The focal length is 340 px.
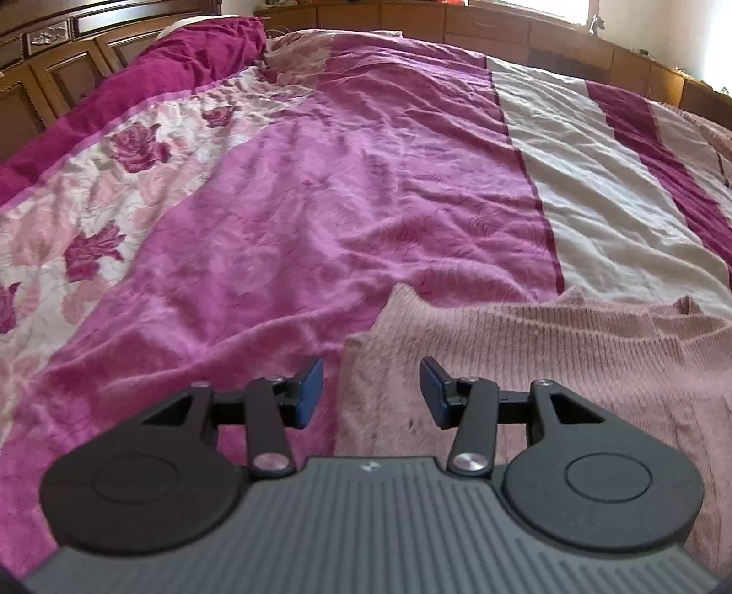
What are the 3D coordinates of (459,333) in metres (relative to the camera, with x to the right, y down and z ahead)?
(0.059, 0.034, 0.219)

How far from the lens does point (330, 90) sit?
655 mm

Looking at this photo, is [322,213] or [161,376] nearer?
[161,376]

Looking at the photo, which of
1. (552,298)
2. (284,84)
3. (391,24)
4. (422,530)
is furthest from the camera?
(391,24)

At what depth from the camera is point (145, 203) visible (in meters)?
0.36

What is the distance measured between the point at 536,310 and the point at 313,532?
232 millimetres

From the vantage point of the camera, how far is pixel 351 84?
0.64 m

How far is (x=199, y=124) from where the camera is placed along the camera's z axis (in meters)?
0.55

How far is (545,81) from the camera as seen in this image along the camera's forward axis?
699mm

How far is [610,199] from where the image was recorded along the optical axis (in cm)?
34.9

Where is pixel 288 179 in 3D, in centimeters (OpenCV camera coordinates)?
(-9.5, -11.9, 37.4)

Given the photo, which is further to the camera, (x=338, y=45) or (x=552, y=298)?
(x=338, y=45)

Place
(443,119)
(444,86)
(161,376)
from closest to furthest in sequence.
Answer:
(161,376) → (443,119) → (444,86)

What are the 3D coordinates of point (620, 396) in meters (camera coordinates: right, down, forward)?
(0.164, 0.075, 0.171)

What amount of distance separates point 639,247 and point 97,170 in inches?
28.24

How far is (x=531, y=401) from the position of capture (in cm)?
8.8

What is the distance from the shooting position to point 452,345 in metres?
0.21

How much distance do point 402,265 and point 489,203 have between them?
0.14m

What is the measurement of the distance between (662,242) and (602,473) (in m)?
0.41

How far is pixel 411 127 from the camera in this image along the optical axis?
1.650 ft

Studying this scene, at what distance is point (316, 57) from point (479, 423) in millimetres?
978

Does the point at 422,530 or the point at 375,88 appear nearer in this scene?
the point at 422,530

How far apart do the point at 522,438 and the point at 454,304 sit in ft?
0.39
